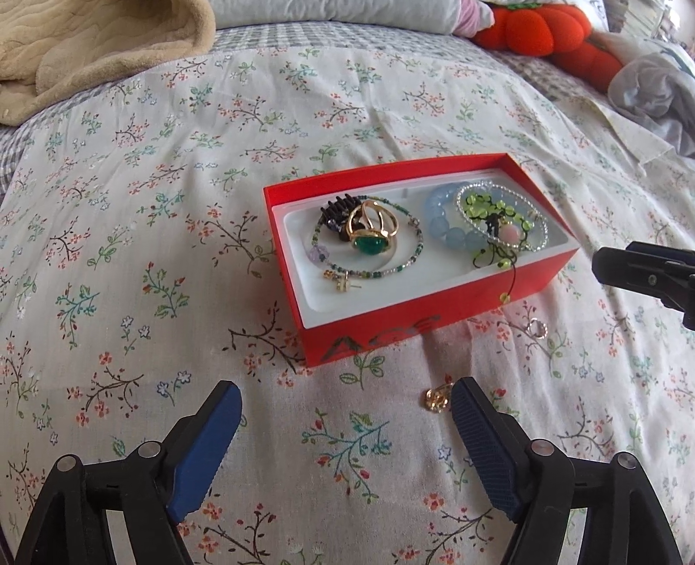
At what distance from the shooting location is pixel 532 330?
0.635 ft

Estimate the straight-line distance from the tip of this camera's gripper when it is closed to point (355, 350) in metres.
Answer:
0.047

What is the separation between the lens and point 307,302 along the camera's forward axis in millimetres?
140

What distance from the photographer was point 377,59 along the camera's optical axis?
34.4 centimetres

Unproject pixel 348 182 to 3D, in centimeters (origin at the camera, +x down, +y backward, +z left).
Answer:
(-6.7, -18.8, 0.0)

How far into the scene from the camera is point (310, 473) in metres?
0.147

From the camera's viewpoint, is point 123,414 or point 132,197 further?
point 132,197

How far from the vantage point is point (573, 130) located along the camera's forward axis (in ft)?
1.165

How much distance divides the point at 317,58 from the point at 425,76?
14.4 cm

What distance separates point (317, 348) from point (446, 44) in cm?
64.9

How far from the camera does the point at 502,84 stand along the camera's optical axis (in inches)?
14.31

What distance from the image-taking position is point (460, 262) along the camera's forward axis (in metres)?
0.164

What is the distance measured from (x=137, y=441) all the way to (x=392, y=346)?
164mm

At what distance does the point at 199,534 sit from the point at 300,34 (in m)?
0.629

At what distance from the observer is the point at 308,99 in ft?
1.064

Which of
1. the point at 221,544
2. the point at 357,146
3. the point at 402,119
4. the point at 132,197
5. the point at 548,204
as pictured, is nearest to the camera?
the point at 221,544

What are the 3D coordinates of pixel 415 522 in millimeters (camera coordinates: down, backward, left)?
(121, -135, -35)

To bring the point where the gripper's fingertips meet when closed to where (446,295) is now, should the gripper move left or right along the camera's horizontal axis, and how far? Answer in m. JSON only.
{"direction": "right", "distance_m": 0.047}

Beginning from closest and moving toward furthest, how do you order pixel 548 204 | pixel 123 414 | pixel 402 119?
pixel 123 414
pixel 548 204
pixel 402 119

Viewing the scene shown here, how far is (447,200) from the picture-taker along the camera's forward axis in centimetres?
18.7

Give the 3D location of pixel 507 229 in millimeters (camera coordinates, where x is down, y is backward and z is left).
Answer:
(-34, -155, -85)

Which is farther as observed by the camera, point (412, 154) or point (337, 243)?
point (412, 154)

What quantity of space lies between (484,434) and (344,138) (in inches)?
11.96

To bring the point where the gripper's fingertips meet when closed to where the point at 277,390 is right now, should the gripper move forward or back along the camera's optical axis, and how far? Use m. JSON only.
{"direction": "forward", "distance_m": 0.038}

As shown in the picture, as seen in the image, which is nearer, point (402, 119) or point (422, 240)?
point (422, 240)

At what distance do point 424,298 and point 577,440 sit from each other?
145 millimetres

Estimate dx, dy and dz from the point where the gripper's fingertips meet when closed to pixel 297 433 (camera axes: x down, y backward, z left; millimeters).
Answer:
(40, -27, 27)
